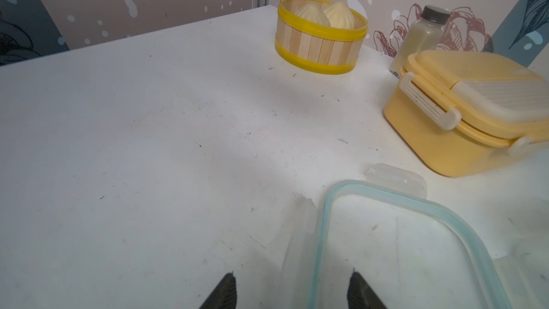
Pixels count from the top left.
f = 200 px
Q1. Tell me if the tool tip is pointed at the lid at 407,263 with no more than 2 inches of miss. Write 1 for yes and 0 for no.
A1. 0

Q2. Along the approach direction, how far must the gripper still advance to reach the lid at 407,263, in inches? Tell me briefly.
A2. 2.3 inches more.

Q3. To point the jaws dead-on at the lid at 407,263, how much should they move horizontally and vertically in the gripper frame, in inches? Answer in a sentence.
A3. Shift 3.9 inches right and 2.3 inches down.

